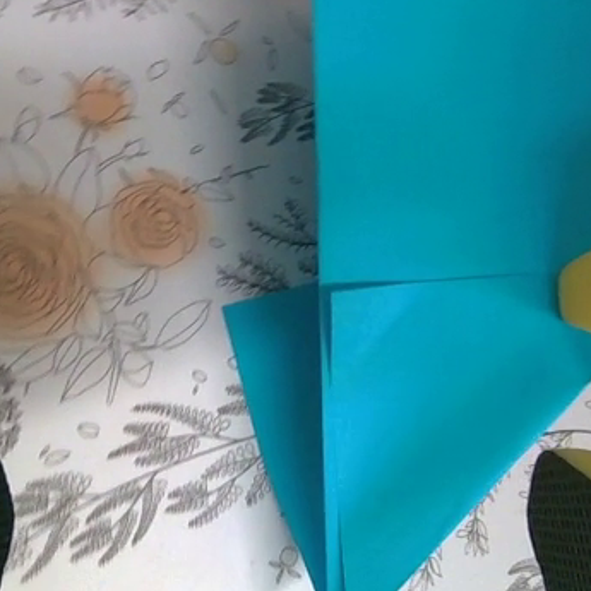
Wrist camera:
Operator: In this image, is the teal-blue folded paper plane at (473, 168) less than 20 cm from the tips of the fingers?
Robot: yep
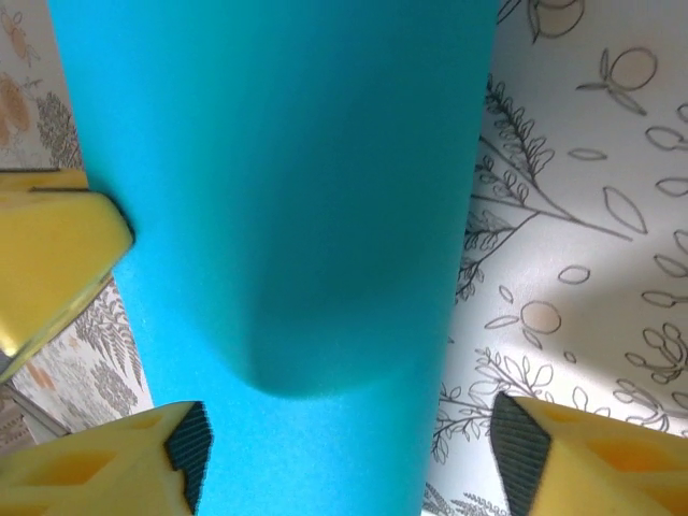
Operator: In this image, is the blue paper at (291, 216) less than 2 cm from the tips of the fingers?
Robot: nope
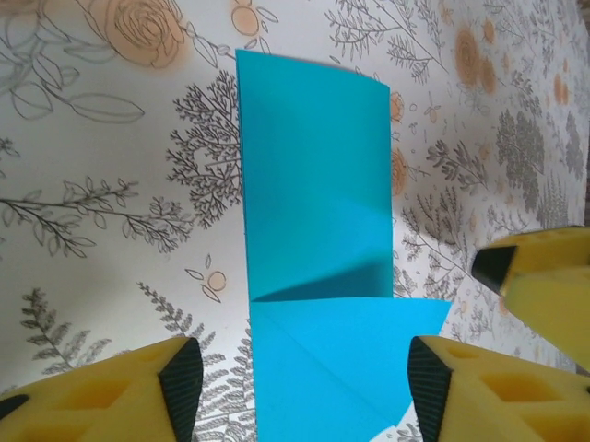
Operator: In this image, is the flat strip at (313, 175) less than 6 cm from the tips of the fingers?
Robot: nope
